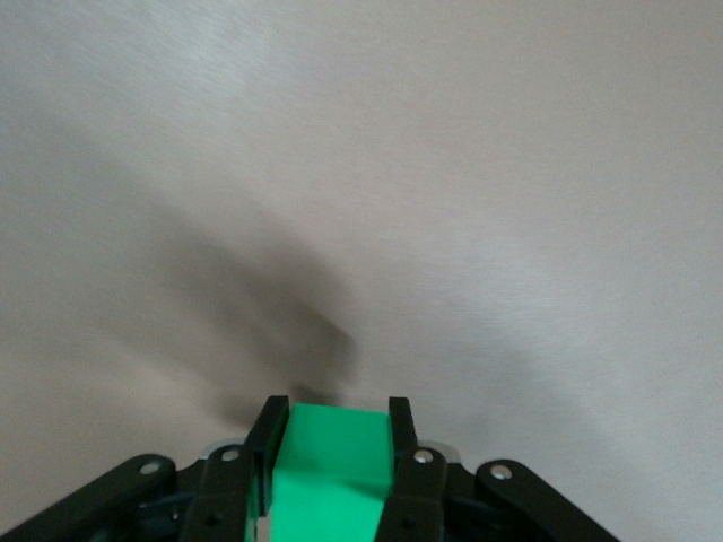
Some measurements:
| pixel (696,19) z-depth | 0.161 m |
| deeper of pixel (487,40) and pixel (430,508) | pixel (487,40) |
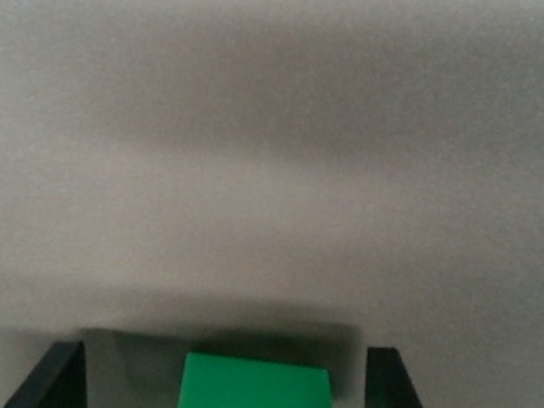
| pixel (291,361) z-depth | 0.158 m |
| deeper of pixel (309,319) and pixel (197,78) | pixel (309,319) |
